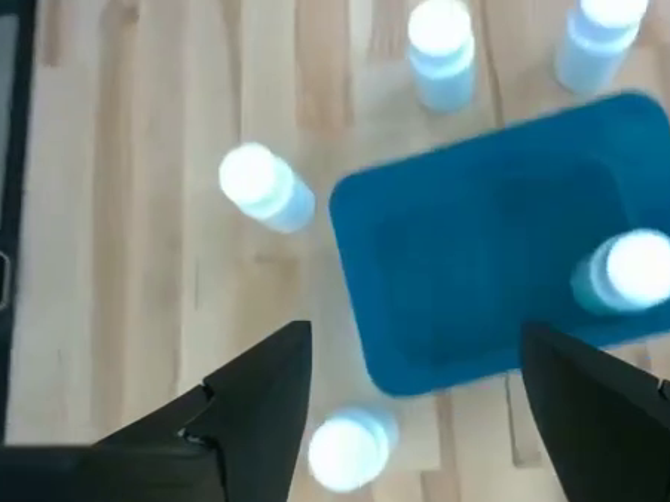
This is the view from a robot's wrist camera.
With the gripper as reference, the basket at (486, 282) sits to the right.
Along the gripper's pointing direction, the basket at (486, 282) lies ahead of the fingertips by 20 cm.
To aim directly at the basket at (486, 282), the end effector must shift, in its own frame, down.
